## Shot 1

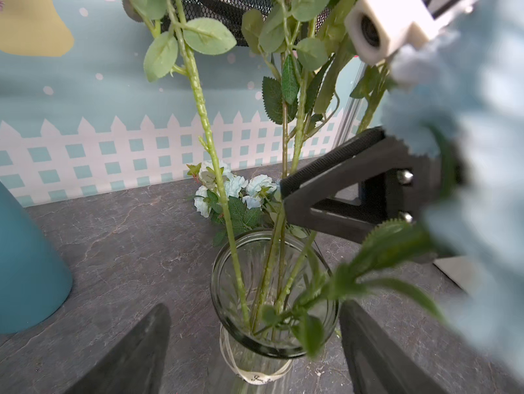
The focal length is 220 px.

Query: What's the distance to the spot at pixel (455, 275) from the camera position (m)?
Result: 0.476
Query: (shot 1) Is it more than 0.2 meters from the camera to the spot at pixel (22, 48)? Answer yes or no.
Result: Yes.
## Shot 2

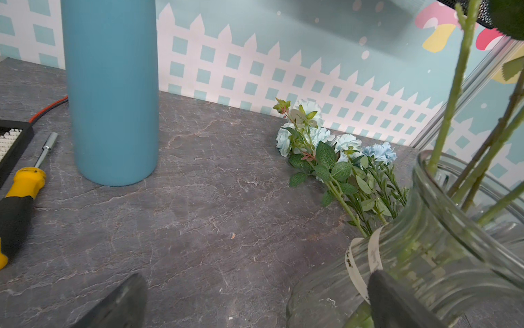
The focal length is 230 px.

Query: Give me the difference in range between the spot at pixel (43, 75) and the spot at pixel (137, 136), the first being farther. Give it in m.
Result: 0.129
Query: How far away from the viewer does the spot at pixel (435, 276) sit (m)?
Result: 0.138
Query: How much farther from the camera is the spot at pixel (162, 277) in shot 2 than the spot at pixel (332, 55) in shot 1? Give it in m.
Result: 0.088
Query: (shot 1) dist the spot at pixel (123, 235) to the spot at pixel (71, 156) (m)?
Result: 0.214
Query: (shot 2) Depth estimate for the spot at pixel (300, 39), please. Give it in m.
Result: 0.536
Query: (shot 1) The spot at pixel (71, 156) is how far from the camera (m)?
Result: 0.467
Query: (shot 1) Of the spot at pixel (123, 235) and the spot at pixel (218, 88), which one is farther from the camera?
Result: spot at pixel (218, 88)
